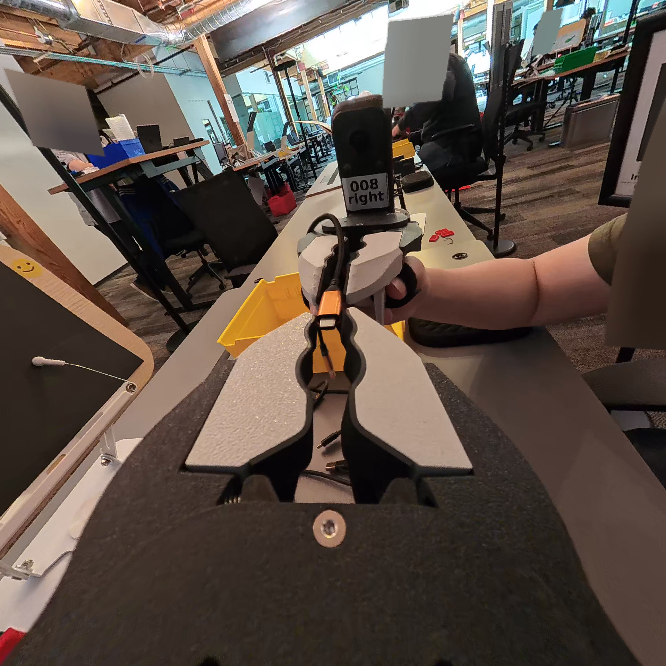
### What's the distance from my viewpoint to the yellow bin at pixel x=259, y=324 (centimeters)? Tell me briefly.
57.5 cm or so.

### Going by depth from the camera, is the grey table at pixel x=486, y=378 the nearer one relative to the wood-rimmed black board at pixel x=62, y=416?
no

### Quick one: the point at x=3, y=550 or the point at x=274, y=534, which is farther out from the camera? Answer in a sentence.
It would be the point at x=3, y=550.

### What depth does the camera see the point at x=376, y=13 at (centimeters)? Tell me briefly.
493.8 cm or so.

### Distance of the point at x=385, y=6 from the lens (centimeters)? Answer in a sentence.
I'd say 492.0 cm.

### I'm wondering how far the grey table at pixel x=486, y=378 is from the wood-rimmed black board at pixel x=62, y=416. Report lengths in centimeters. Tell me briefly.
About 50.8 cm, straight-line.

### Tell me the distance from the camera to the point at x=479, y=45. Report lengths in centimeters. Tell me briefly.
Roughly 469.7 cm from the viewpoint.

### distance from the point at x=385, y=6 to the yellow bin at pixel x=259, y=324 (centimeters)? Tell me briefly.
Just about 727.8 cm.

